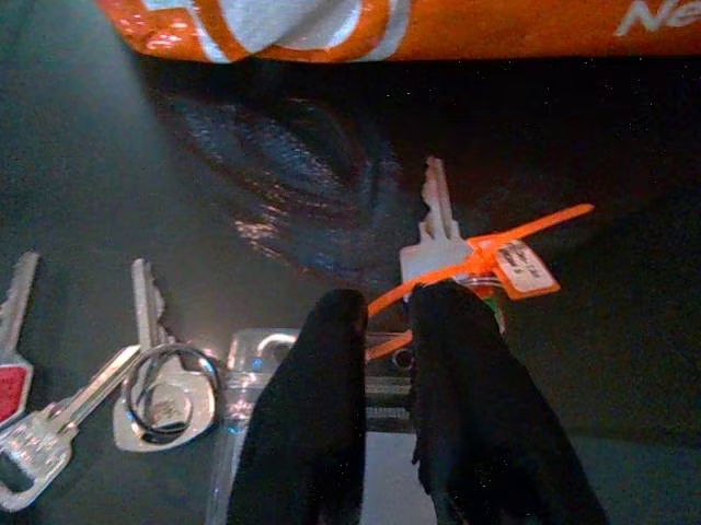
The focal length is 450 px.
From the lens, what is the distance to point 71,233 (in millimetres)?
135

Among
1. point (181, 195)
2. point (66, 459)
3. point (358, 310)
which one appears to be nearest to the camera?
point (358, 310)

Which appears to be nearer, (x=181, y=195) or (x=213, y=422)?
(x=213, y=422)

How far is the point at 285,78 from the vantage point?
160 mm

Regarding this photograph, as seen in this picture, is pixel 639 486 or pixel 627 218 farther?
pixel 627 218

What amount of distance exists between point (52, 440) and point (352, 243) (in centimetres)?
9.5

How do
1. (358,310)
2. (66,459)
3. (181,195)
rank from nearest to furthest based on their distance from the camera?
(358,310)
(66,459)
(181,195)

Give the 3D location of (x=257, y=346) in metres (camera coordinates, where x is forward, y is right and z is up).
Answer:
(0.123, -0.025, -0.025)

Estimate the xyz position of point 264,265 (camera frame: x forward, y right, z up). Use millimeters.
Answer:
(133, -26, -2)

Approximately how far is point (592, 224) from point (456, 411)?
0.343ft

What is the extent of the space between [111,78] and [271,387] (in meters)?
0.143

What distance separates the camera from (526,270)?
0.121m

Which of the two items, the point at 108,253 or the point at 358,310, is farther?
the point at 108,253

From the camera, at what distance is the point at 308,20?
12.5cm

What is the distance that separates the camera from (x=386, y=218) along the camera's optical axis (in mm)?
142

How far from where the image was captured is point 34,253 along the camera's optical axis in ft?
0.435

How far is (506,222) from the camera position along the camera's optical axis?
0.465 feet

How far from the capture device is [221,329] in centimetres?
12.4

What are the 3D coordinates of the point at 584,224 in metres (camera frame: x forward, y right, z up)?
(0.142, 0.075, 0.010)

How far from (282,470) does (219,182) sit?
10.5 cm

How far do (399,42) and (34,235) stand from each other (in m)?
0.125

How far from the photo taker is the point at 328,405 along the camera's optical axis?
0.064 m

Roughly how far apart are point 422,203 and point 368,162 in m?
0.023
